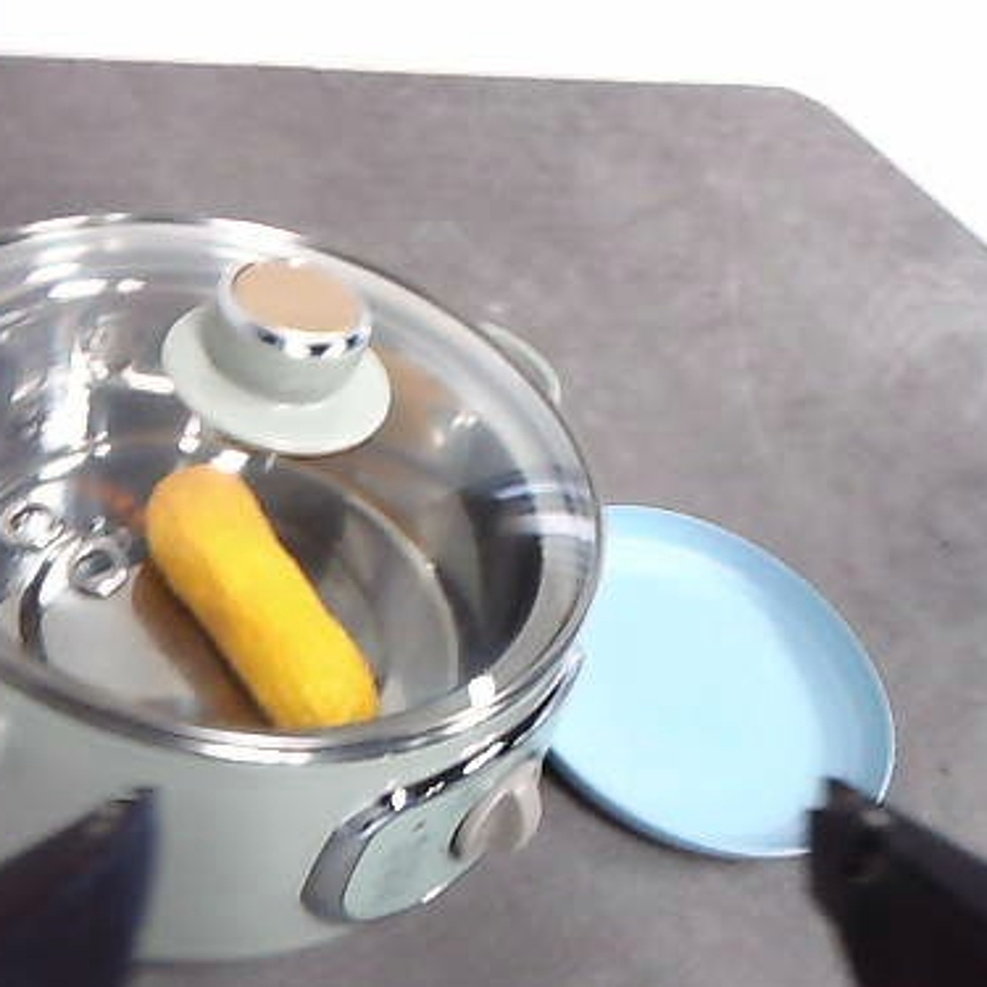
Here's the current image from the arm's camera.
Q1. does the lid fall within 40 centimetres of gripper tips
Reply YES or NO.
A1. YES

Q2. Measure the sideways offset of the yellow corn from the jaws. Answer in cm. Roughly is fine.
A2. 8 to the left

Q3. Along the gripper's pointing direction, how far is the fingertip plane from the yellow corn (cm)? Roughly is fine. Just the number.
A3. 27

